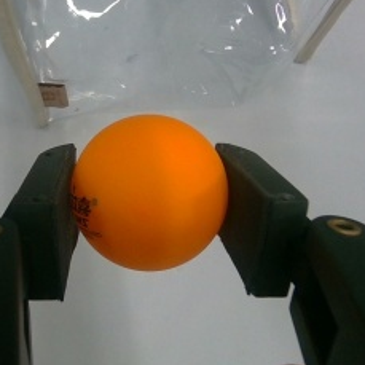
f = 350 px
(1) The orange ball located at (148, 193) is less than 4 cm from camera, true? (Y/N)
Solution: N
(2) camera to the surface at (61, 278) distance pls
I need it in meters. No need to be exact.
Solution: 0.08
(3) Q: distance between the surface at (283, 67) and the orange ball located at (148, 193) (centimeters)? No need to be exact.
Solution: 26
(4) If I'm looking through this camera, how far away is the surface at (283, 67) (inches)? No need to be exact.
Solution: 12
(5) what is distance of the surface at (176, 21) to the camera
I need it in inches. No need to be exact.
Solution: 12
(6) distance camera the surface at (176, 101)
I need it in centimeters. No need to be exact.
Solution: 29
